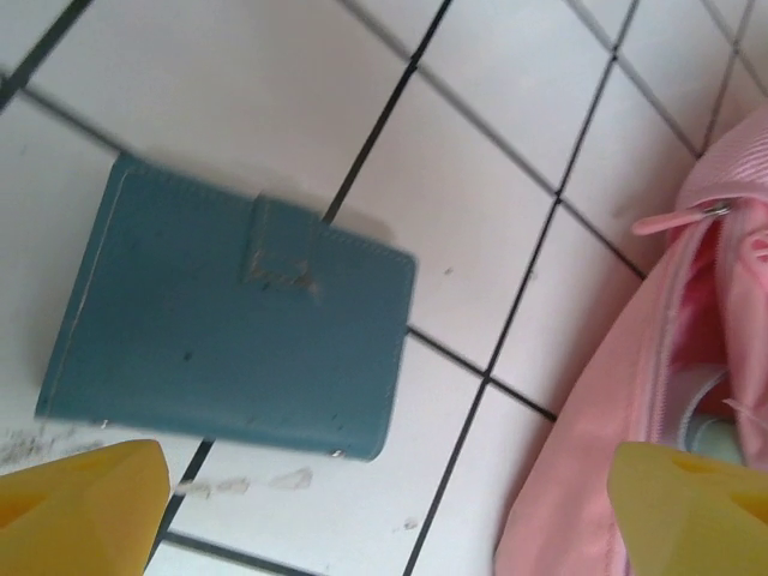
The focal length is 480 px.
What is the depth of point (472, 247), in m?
0.212
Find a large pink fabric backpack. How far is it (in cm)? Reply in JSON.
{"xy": [689, 335], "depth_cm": 23.9}
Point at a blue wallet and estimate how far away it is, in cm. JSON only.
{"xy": [228, 317], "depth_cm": 14.2}
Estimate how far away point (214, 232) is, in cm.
14.3
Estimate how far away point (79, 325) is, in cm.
12.4
